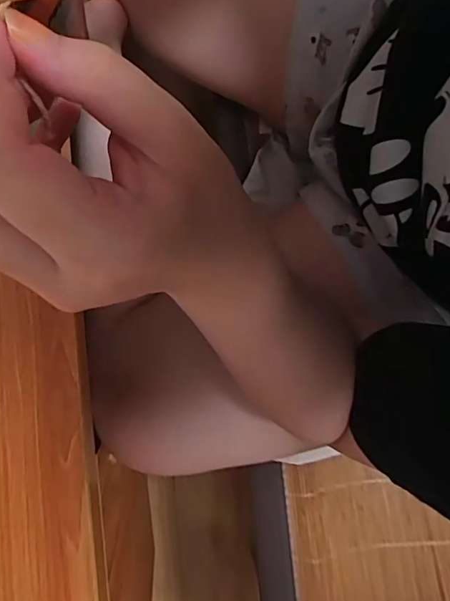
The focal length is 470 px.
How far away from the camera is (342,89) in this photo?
46.3cm

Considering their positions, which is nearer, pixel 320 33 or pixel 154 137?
pixel 154 137

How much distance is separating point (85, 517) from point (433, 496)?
0.20m

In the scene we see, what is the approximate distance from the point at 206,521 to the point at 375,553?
440 mm

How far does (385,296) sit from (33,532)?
32.4cm

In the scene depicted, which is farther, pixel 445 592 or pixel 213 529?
pixel 213 529

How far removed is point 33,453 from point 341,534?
17.63 inches

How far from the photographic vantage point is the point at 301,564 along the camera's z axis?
1.910ft

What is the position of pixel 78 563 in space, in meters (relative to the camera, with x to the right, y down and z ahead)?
(-0.072, 0.117, 0.248)

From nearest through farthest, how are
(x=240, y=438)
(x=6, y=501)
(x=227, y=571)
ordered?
(x=6, y=501) < (x=240, y=438) < (x=227, y=571)

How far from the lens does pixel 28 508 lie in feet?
0.81

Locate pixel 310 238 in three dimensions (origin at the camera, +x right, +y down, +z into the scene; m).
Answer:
(0.080, -0.068, 0.462)

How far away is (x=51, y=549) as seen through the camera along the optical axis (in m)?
0.25

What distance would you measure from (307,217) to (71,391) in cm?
32.3

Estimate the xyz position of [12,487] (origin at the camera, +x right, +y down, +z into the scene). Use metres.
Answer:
(-0.106, 0.086, 0.245)

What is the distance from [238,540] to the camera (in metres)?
0.98

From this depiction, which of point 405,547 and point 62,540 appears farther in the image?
point 405,547

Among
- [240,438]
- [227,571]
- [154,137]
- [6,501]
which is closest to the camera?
[154,137]

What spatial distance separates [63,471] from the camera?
24.9 cm

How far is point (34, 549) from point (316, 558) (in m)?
0.41

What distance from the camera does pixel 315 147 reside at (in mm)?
480

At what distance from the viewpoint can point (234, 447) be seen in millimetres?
430

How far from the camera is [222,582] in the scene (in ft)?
3.16
